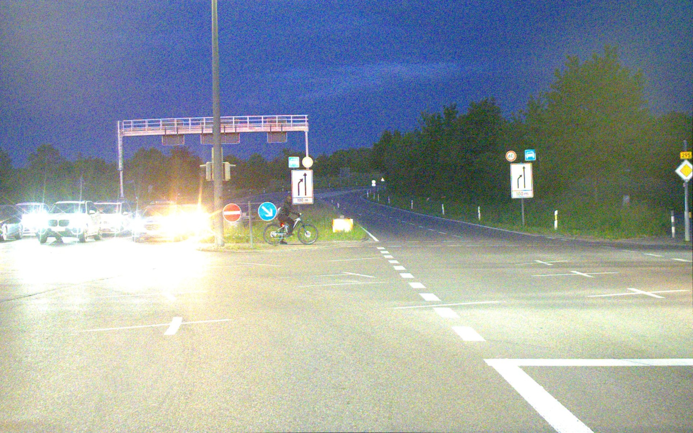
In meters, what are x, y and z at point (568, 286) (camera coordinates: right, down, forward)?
(4.21, 1.39, 23.19)

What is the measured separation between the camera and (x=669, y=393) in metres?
10.1

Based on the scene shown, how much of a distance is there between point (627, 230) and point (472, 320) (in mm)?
35363

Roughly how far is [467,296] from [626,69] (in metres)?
52.0

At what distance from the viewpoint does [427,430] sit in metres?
8.40

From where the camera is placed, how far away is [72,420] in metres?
8.86

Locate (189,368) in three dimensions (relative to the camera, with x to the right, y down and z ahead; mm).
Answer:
(-1465, 1474, 11689)

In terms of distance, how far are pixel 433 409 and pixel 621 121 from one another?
198 feet

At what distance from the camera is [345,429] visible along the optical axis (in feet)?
27.7

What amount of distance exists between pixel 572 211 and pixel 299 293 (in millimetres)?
50683

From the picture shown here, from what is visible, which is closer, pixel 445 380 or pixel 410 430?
pixel 410 430

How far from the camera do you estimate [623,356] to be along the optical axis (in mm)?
12544

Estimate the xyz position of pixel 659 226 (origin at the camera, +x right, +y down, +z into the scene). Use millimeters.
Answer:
(12620, 587, 49412)

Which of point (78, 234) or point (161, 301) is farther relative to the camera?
point (78, 234)

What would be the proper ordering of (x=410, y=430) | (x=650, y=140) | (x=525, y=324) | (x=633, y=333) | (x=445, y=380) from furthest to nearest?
(x=650, y=140), (x=525, y=324), (x=633, y=333), (x=445, y=380), (x=410, y=430)

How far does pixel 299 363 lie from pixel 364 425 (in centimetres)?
331

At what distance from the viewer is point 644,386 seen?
34.6ft

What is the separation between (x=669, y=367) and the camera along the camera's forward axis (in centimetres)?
1168

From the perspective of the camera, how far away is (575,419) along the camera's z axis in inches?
347

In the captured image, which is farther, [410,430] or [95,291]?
[95,291]

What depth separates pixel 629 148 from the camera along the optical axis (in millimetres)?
67972

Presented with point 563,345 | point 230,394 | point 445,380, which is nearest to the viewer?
point 230,394

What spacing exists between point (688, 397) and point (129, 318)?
353 inches
